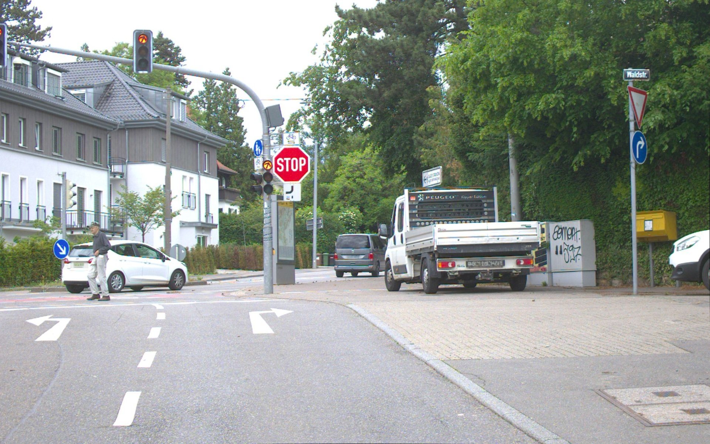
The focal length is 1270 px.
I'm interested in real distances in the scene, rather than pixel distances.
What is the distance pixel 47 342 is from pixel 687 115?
1332 centimetres

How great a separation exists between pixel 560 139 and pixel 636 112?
11.7 ft

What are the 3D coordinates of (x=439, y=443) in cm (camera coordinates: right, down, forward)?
(55, 142, 805)

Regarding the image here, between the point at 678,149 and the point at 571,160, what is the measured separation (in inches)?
187

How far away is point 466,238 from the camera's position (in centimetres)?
2420

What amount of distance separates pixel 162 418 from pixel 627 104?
54.9 feet

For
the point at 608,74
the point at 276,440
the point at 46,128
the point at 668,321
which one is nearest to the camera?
the point at 276,440

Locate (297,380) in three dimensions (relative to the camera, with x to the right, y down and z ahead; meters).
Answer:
(-0.47, 1.39, 10.91)

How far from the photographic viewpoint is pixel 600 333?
1417cm

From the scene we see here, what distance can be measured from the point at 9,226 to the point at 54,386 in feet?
155

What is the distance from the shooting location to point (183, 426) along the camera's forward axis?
28.6 ft

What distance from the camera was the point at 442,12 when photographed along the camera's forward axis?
37.2m

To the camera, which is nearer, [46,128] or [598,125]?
[598,125]

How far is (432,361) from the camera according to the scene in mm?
12072

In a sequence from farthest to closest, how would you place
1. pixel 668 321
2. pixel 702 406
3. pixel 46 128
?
pixel 46 128 → pixel 668 321 → pixel 702 406

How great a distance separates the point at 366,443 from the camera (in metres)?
8.02

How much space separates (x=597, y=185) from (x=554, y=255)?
201 centimetres

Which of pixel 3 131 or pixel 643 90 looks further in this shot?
pixel 3 131

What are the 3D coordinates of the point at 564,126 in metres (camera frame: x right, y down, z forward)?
(4.29, -1.83, 25.69)

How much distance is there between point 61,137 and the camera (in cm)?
6774

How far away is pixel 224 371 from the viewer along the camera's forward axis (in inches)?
450

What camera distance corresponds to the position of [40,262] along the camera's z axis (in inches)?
2060

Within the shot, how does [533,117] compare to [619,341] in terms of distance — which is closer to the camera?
[619,341]
